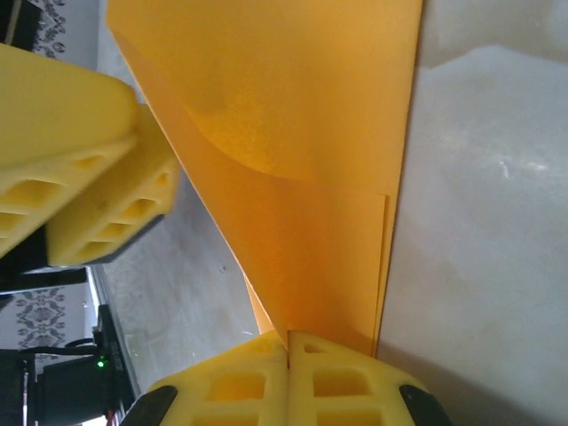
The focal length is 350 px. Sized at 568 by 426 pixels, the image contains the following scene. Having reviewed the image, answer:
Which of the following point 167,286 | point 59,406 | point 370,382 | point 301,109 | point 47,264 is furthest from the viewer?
point 59,406

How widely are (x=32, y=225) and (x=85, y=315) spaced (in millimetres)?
658

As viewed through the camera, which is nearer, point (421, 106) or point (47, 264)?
point (421, 106)

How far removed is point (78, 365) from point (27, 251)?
0.291 m

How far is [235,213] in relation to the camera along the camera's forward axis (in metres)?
0.106

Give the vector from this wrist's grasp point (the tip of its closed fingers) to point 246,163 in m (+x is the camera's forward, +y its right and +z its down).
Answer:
(0.011, -0.012, -0.051)

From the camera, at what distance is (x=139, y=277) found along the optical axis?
11.30 inches

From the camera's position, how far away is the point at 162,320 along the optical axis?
0.234 metres

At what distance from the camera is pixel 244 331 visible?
0.139 metres

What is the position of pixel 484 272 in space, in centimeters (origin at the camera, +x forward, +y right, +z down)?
(6.3, 3.6, 1.0)

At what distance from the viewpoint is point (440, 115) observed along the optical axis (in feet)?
0.227

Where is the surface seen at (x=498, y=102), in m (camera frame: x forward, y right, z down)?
(0.060, 0.037, -0.020)

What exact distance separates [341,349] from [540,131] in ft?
0.185

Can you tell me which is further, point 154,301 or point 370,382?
point 154,301

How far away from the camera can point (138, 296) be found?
0.292m

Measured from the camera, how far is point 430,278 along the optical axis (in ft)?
0.236

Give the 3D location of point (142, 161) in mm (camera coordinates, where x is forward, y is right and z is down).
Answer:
(100, -41, -16)

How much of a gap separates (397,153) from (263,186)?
0.133 feet

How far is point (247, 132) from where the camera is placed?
0.334ft

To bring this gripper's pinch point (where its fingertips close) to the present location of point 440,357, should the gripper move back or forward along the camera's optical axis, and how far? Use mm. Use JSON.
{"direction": "back", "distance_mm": 23}

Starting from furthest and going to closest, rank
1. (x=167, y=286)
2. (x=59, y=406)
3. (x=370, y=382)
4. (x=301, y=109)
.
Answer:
(x=59, y=406), (x=167, y=286), (x=301, y=109), (x=370, y=382)

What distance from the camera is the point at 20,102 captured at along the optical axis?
0.071 m

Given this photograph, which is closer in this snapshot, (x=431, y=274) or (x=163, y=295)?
(x=431, y=274)

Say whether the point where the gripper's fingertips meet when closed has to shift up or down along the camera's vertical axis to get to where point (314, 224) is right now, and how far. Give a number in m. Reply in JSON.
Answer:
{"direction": "up", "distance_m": 0.033}

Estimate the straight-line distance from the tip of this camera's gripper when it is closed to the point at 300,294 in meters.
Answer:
0.015

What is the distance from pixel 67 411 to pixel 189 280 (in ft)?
0.815

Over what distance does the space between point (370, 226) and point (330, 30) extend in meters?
0.048
